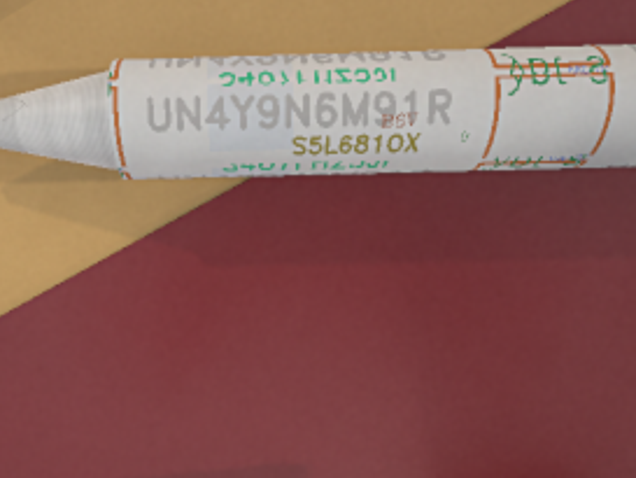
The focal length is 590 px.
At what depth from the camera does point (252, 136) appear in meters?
0.085

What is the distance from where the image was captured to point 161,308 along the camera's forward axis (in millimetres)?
109

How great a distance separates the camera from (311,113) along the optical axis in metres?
0.085

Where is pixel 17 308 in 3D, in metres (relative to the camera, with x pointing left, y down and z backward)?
(0.057, 0.013, -0.105)

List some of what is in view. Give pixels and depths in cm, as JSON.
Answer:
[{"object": "marker", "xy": [492, 108], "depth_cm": 8.8}]

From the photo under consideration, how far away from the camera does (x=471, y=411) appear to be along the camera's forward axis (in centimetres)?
12.4

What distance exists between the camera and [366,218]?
0.354ft

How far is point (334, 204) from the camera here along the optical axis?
0.106 meters

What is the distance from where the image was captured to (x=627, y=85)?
9.0 cm

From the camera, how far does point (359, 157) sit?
3.49 inches

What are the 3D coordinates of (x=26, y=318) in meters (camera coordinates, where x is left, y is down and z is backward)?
(0.056, 0.015, -0.106)
